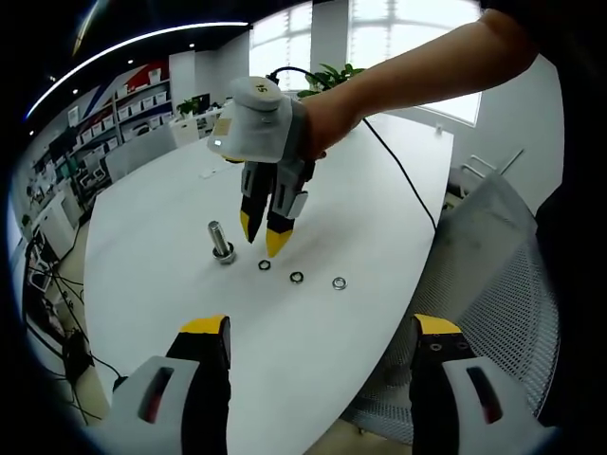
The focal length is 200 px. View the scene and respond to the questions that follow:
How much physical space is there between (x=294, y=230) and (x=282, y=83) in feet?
11.800

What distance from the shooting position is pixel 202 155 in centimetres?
66.8

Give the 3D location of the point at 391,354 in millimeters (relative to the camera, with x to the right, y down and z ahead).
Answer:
(88, 137, 183)

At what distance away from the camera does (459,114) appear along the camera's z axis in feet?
5.214

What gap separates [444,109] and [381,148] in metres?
1.973

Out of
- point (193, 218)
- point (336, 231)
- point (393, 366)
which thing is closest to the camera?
point (393, 366)

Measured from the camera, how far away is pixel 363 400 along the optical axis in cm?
14.6

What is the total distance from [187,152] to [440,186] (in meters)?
1.020

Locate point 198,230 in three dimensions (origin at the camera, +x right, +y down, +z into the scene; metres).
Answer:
(-0.215, -0.003, 0.334)

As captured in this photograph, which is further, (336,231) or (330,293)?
(336,231)

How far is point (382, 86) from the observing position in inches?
6.58

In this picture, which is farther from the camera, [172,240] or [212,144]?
[172,240]

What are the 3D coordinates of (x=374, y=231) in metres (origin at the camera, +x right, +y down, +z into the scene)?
(0.106, -0.001, 0.337)

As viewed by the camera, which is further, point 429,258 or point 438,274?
point 429,258

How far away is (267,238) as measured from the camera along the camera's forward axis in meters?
0.236

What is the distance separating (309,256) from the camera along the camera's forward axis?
0.966ft

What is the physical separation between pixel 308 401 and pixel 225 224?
31.7 cm

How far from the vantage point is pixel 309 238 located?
0.323m

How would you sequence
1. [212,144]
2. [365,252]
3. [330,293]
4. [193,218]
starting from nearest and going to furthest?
1. [212,144]
2. [330,293]
3. [365,252]
4. [193,218]

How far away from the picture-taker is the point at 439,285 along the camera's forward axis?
0.803 feet

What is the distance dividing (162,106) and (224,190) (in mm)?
4273

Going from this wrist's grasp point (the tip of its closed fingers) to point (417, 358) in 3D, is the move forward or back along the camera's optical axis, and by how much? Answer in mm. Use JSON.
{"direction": "back", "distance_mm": 46}

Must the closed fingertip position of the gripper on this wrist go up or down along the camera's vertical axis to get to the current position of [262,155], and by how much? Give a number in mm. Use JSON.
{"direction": "up", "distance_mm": 121}

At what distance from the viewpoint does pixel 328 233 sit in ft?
1.092

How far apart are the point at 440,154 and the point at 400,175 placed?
0.483 meters

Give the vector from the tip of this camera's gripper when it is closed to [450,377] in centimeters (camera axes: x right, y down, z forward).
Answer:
(4.8, -0.4, -6.9)

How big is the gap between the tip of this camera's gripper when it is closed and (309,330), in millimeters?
107
